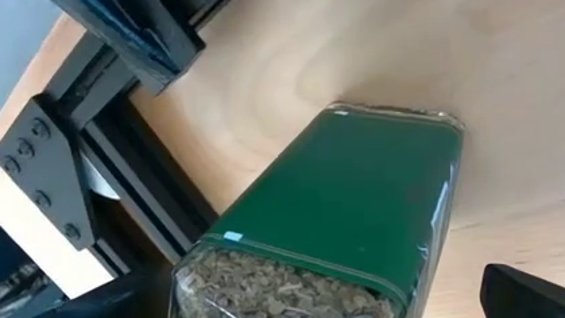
Query: Moving the black frame rail at [140, 6] and the green-lidded jar at [306, 272] only sideways so that one eclipses the other as seen from the camera, which gets eclipsed, the green-lidded jar at [306, 272] or the black frame rail at [140, 6]?
Result: the black frame rail
Query: Which side of the black frame rail at [140, 6] needs a block so the green-lidded jar at [306, 272] can't slide sideways into it, left or right, from the camera's view?
Result: right
Query: Is it wrong to say the black frame rail at [140, 6] isn't to the right of the green-lidded jar at [306, 272]?
Result: no
Query: Would the green-lidded jar at [306, 272] need a longer hook than the black frame rail at [140, 6] to pull it in to the camera?
Result: no
